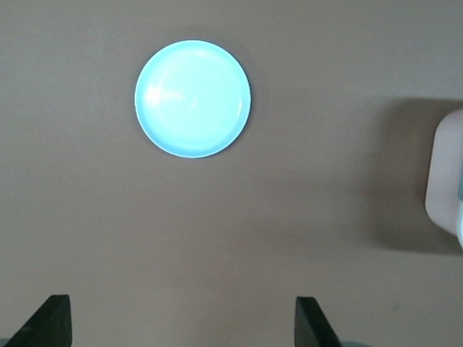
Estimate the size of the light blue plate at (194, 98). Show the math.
Real size ≈ 18.5 cm
Edge pixels: (192, 40), (192, 157)
Size in the image = 157 − 40 = 117 px
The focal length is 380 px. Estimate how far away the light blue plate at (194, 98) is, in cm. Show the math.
Depth = focal length × real size / size in the image = 380 × 18.5 / 117 = 60.1 cm
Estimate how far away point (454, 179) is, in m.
0.532
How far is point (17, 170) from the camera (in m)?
0.650
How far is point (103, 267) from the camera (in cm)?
66.8
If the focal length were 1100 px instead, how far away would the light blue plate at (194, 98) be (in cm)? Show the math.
Depth = focal length × real size / size in the image = 1100 × 18.5 / 117 = 173.9 cm
